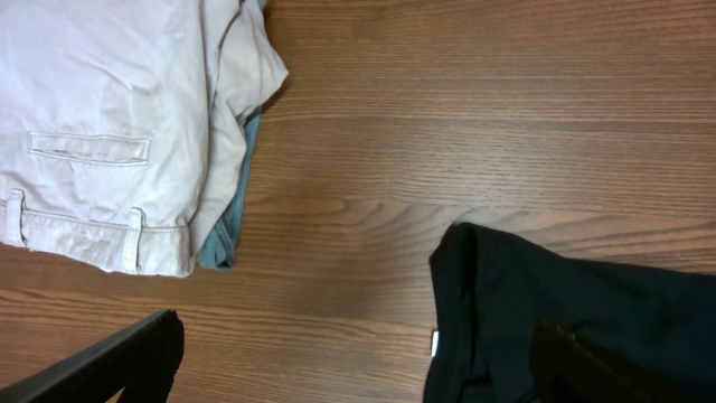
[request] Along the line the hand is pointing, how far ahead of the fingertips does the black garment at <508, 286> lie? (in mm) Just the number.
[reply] 211
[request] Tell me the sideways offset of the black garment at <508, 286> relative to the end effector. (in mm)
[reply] 146 right
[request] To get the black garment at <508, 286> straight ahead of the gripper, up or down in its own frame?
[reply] down
